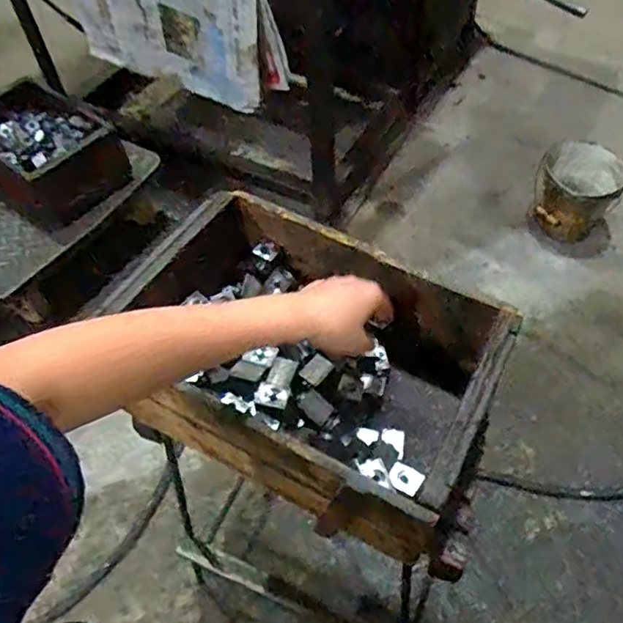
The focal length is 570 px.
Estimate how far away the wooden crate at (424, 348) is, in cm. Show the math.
Opposite edges: (76, 317), (455, 486)
Actual span ≈ 42.6 cm
Span in pixels = √((455 - 76)² + (486 - 317)²) = 415 px
Depth = focal length × actual span / span in pixels = 570 × 42.6 / 415 = 58.5 cm
